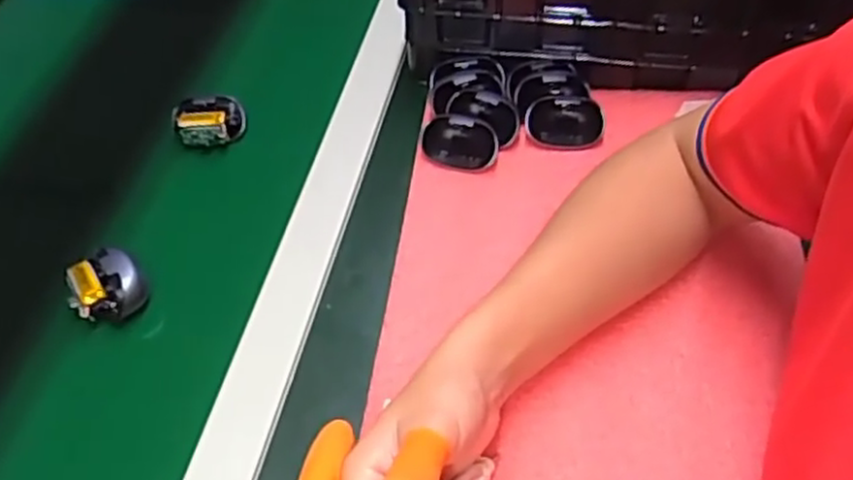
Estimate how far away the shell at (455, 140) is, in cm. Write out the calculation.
Edges: (421, 144), (499, 144)
Actual size ≈ 5.9 cm
Size in pixels = 499 − 421 = 78 px
Focal length ≈ 730 px
Depth = focal length × actual size / size in pixels = 730 × 5.9 / 78 = 55.2 cm
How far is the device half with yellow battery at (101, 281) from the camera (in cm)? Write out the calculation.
Edges: (65, 283), (148, 283)
Actual size ≈ 5.7 cm
Size in pixels = 148 − 65 = 83 px
Depth = focal length × actual size / size in pixels = 730 × 5.7 / 83 = 50.1 cm
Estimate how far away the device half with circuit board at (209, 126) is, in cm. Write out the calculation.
Edges: (172, 122), (246, 122)
Actual size ≈ 6.1 cm
Size in pixels = 246 − 172 = 74 px
Depth = focal length × actual size / size in pixels = 730 × 6.1 / 74 = 60.2 cm
